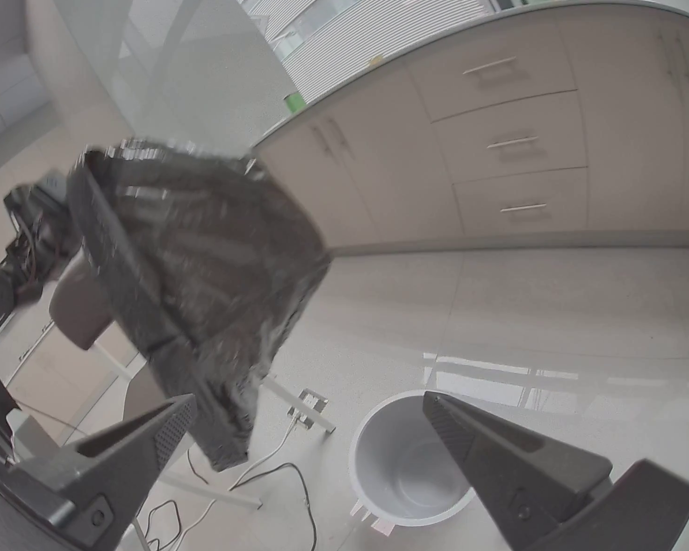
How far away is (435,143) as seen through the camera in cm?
72.1

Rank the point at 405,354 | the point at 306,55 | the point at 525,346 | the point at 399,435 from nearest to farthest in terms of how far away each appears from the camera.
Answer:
1. the point at 399,435
2. the point at 525,346
3. the point at 405,354
4. the point at 306,55

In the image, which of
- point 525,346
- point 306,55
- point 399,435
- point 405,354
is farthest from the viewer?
point 306,55

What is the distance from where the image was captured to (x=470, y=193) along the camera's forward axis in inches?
30.90

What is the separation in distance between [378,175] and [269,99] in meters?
0.81

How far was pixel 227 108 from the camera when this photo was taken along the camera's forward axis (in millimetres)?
957

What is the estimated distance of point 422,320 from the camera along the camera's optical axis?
854 mm

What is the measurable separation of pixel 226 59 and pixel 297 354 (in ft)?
4.92

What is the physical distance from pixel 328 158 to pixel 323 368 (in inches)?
32.87

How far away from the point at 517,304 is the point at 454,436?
827mm

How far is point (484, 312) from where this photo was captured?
0.75 metres

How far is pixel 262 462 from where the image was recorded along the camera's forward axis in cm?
63.3

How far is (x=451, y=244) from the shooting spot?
39.74 inches

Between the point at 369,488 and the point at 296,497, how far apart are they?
13.84 inches

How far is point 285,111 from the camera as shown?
3.909 feet

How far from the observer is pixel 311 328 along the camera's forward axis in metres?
1.08

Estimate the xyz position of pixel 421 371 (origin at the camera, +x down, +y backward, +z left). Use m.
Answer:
(0.289, -0.705, -0.239)

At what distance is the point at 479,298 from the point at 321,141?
32.83 inches

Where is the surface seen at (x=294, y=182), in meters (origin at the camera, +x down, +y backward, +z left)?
(-0.453, -1.121, 0.236)

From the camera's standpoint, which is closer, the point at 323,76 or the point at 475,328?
the point at 475,328

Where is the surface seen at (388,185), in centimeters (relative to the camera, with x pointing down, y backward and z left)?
(-34.9, -91.9, -17.6)

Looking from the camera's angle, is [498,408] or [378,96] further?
[378,96]

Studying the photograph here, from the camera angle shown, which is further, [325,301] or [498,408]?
[325,301]
